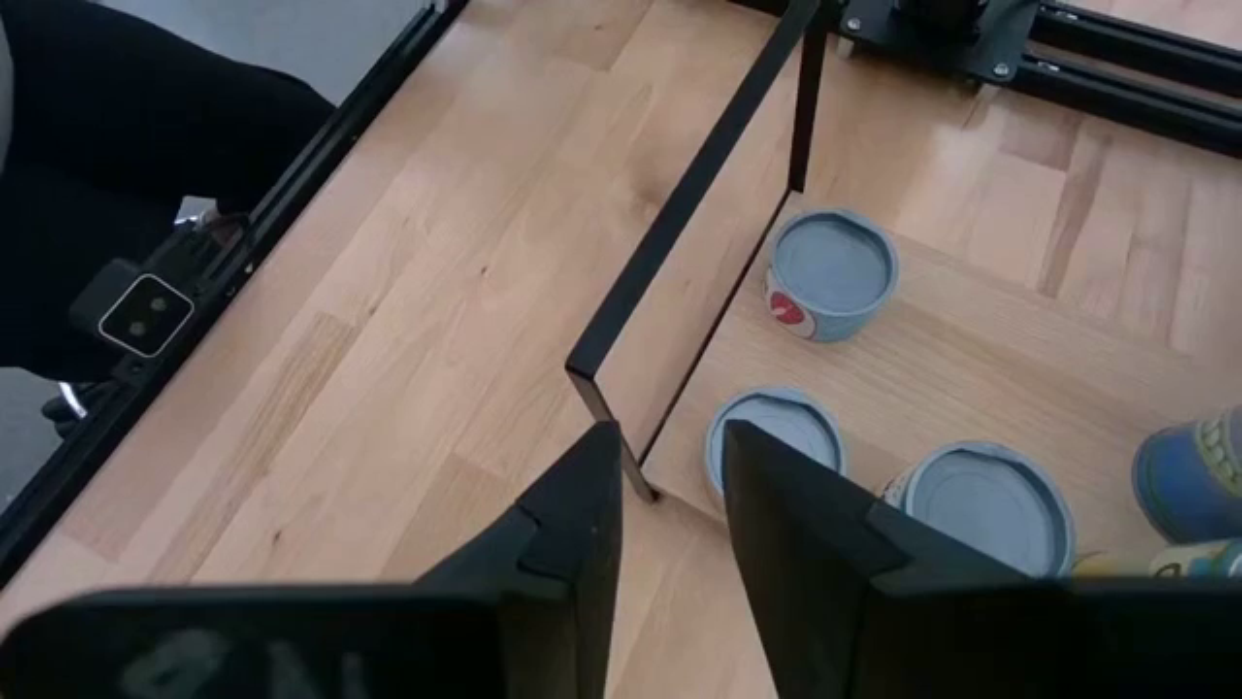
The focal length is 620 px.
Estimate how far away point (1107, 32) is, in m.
0.449
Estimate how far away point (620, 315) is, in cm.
19.9
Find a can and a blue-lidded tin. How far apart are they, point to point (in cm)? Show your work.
Can: pixel (829, 282), depth: about 32.3 cm
Blue-lidded tin: pixel (1188, 468), depth: about 27.6 cm
Difference in the image plane: about 17.0 cm
Depth difference = 32.3 - 27.6 = 4.7 cm
Distance = sqrt(difference in the image plane^2 + depth difference^2) = sqrt(17.0^2 + 4.7^2) = 17.6 cm
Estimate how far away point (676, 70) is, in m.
0.464
